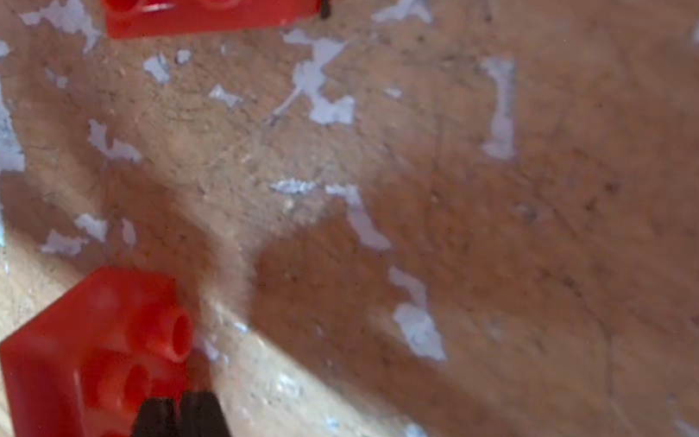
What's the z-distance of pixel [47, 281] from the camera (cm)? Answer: 13.1cm.
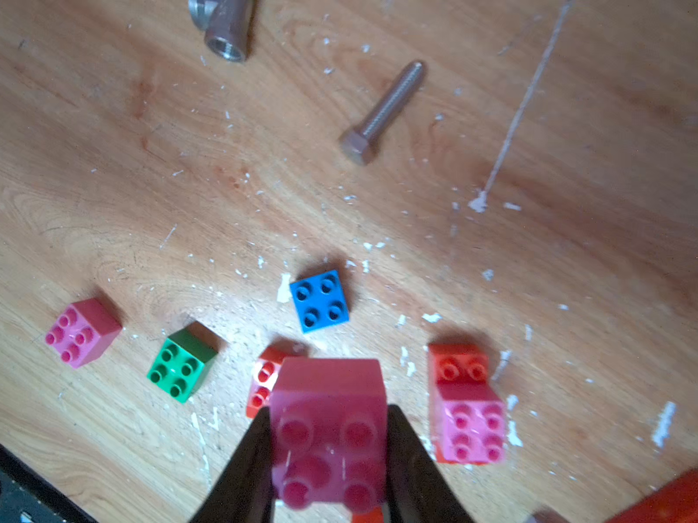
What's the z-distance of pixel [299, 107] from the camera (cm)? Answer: 19.7cm.
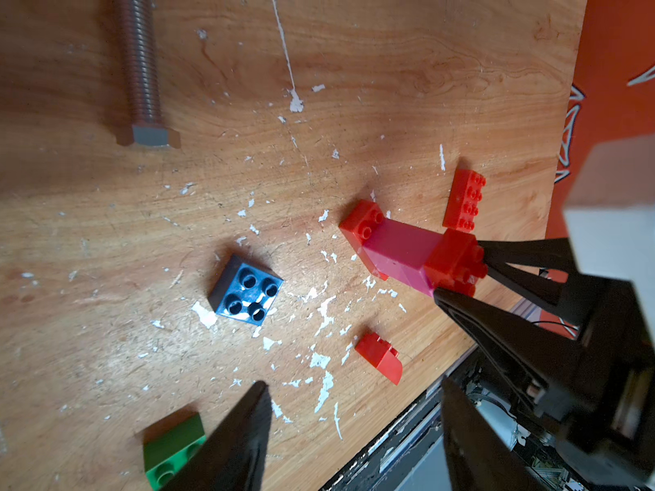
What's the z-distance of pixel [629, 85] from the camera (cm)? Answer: 43.4cm.
